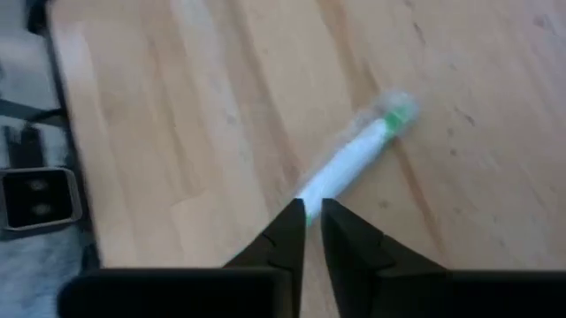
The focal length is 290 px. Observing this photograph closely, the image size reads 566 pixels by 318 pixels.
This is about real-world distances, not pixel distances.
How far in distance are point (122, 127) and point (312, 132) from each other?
0.485ft

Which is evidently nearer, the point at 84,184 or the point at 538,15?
the point at 538,15

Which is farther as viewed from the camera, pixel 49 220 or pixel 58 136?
pixel 58 136

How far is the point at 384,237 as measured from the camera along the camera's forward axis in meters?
0.073

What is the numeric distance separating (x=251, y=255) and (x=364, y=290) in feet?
0.086

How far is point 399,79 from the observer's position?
0.113m

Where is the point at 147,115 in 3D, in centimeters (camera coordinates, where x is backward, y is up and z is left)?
(-18.9, 3.0, 9.1)

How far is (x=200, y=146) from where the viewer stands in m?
0.166

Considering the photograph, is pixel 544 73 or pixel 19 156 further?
pixel 19 156

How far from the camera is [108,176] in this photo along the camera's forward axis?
8.36 inches

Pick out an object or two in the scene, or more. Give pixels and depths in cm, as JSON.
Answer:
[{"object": "wrapped green-and-white toothbrush", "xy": [355, 161], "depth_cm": 11.9}]

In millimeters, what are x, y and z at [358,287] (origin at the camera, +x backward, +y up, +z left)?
(-67, -30, -17)

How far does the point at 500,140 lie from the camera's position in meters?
0.098

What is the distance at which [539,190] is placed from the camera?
93mm

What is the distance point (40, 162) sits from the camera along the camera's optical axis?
0.211 meters

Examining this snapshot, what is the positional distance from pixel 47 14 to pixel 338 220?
1.058 feet

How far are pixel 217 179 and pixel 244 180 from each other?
0.063 ft

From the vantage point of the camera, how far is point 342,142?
12.5cm
